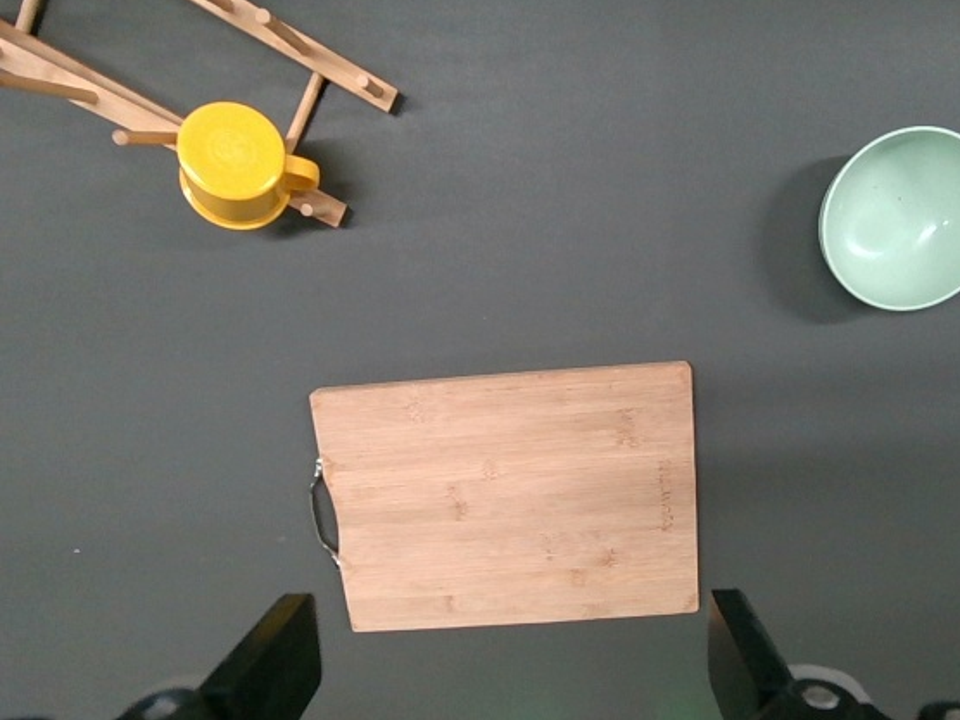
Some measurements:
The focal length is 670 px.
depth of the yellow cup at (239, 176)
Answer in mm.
About 450 millimetres.
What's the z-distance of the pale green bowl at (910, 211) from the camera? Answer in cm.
That's 53.9 centimetres.
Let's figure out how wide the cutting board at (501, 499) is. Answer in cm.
32.5 centimetres, roughly.
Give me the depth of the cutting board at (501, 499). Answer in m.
About 0.602 metres.
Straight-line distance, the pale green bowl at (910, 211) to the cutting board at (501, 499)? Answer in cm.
The distance is about 42.1 centimetres.
